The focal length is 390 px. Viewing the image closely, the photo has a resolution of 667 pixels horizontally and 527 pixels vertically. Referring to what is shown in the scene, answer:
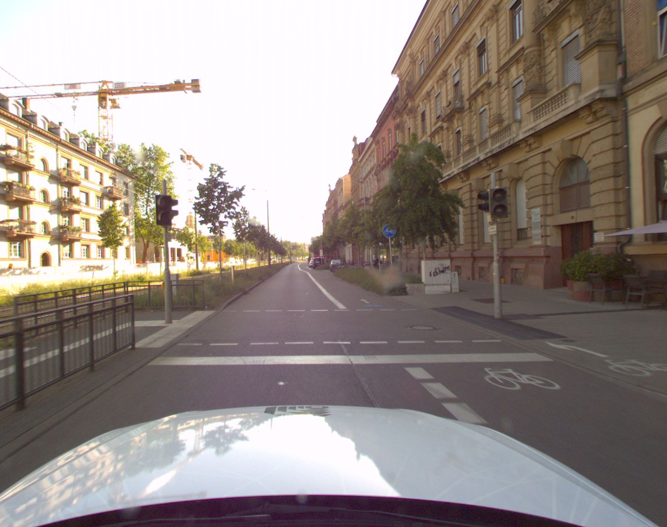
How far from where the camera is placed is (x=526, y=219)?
18958mm

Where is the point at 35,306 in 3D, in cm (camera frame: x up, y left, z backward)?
(-86, 609, -736)

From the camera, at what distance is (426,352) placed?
6.70m

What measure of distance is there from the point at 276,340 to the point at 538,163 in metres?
14.5

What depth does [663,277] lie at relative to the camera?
1188 cm

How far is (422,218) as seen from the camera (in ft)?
59.0

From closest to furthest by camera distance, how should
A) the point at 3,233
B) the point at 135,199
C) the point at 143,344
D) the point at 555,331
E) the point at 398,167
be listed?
the point at 143,344, the point at 555,331, the point at 398,167, the point at 3,233, the point at 135,199

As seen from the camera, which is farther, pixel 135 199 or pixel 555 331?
pixel 135 199

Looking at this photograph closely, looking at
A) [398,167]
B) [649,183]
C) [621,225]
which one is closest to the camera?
[649,183]

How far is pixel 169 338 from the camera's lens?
7.53 m

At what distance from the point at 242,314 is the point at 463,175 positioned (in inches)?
672

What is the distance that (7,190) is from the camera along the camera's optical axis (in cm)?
3131

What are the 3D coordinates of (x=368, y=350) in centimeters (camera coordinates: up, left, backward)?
(-146, -54, -680)

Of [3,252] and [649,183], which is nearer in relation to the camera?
[649,183]

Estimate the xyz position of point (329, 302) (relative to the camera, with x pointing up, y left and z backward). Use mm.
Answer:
(-1417, 263, -14531)

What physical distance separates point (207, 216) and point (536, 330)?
14456 millimetres

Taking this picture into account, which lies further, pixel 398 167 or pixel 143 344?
pixel 398 167

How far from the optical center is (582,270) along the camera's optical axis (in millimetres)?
12492

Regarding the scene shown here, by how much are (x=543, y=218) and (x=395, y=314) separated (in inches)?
365

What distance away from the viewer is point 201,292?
13751 mm

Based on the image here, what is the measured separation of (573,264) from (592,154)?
416 cm

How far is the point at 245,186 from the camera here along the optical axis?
758 inches

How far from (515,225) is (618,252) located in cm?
660
